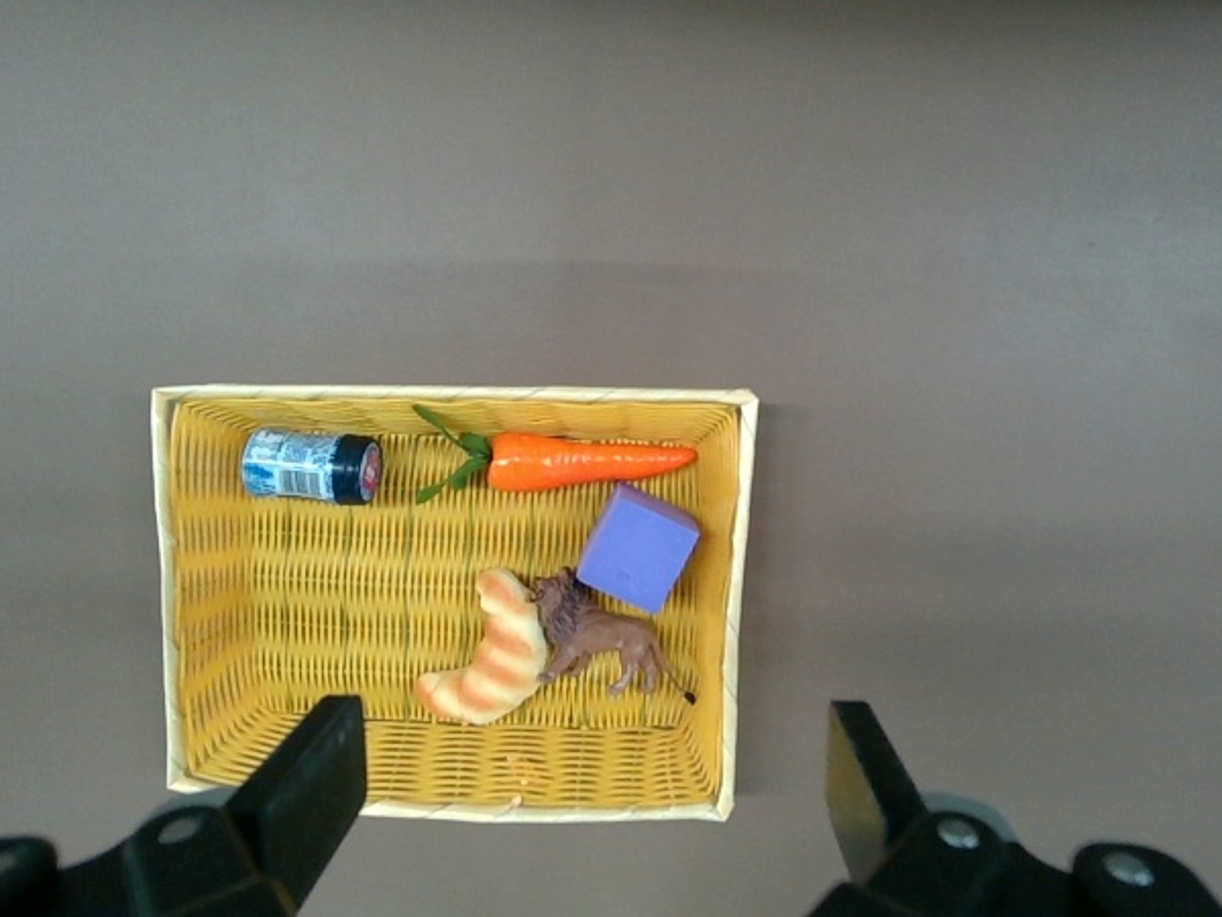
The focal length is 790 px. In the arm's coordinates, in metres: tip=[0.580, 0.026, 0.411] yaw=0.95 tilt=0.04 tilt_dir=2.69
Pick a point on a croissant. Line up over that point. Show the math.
Croissant: pixel (481, 691)
Going straight down, the gripper lands at: (640, 475)
Offset right in the picture ≈ -0.112 m
Offset up in the picture ≈ -0.150 m
Picture right, in the arm's axes = (cos(yaw), sin(yaw)) = (cos(0.95), sin(0.95)) = (0.582, 0.813)
Picture up, in the arm's axes = (-sin(yaw), cos(yaw)) = (-0.813, 0.582)
Move = offset right × picture right + offset up × picture up = -0.112 × (0.582, 0.813) + (-0.150) × (-0.813, 0.582) = (0.057, -0.178) m
Goal = tip + move = (0.580, 0.026) + (0.057, -0.178) = (0.637, -0.152) m
Distance to move = √(0.057² + (-0.178)²) = 0.187 m
Already lined up (within 0.02 m)? 0.187 ≥ 0.02, so no
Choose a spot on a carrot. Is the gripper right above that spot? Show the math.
Carrot: pixel (526, 463)
Going straight down, the gripper lands at: (640, 475)
Offset right in the picture ≈ -0.076 m
Offset up in the picture ≈ 0.011 m
Picture right, in the arm's axes = (cos(yaw), sin(yaw)) = (cos(0.95), sin(0.95)) = (0.582, 0.813)
Picture up, in the arm's axes = (-sin(yaw), cos(yaw)) = (-0.813, 0.582)
Move = offset right × picture right + offset up × picture up = -0.076 × (0.582, 0.813) + 0.011 × (-0.813, 0.582) = (-0.053, -0.055) m
Goal = tip + move = (0.580, 0.026) + (-0.053, -0.055) = (0.527, -0.029) m
Distance to move = √((-0.053)² + (-0.055)²) = 0.076 m
Lined up (within 0.02 m)? 0.076 ≥ 0.02, so no
